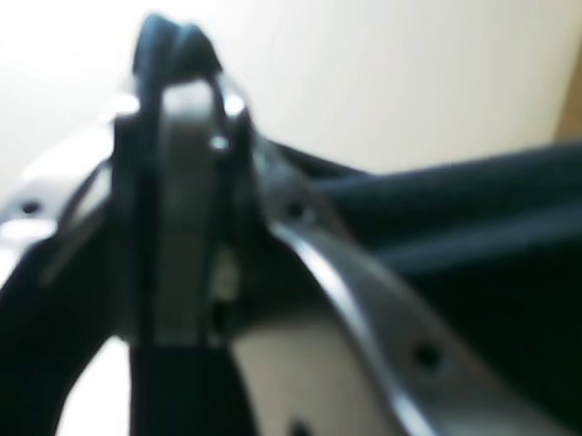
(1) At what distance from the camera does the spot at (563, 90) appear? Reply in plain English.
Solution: The distance between the lens and the spot at (563, 90) is 30.2 inches.
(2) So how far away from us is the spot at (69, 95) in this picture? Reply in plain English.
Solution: From where the picture was taken, the spot at (69, 95) is about 23.1 inches away.
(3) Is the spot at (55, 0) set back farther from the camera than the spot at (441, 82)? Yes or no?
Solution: No.
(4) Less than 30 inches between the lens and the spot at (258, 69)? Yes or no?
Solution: Yes.
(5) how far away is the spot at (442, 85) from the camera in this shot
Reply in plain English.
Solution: From where the picture was taken, the spot at (442, 85) is about 28.1 inches away.
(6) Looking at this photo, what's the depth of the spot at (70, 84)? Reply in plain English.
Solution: The spot at (70, 84) appears at a camera distance of 22.9 inches.
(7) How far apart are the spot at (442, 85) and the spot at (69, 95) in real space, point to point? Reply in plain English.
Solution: The distance from the spot at (442, 85) to the spot at (69, 95) is 15.6 inches.
